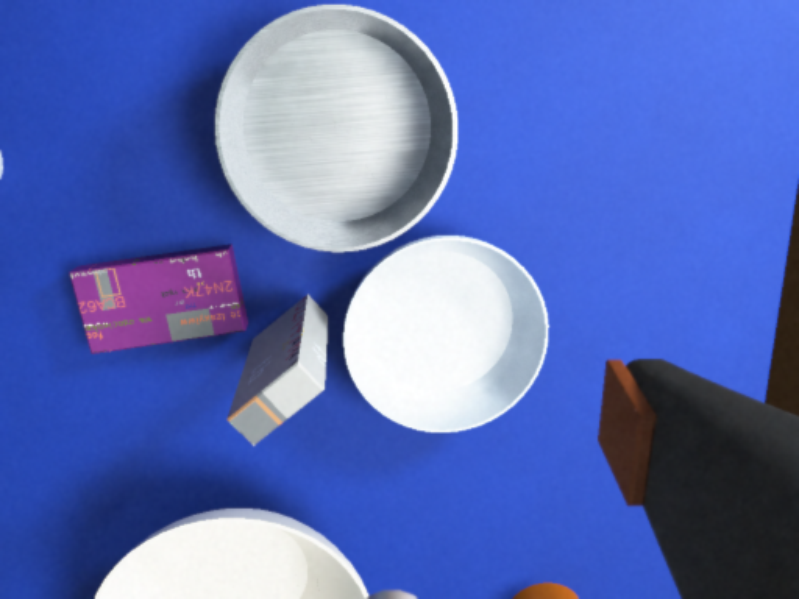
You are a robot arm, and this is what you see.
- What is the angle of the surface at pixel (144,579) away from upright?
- 38°
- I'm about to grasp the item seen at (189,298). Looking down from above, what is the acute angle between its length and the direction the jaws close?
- 7°
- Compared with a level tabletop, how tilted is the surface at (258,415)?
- 0°
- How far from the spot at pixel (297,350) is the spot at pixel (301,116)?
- 11.4 cm
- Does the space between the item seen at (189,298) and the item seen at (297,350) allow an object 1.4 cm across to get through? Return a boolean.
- false
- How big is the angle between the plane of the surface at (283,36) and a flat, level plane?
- 79°
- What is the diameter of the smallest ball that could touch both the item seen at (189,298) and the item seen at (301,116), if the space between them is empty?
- 2.8 cm
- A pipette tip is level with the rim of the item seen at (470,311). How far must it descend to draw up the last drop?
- 2.4 cm
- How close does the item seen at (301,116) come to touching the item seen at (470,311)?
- 1.0 cm
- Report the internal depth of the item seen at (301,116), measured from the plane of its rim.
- 3.5 cm
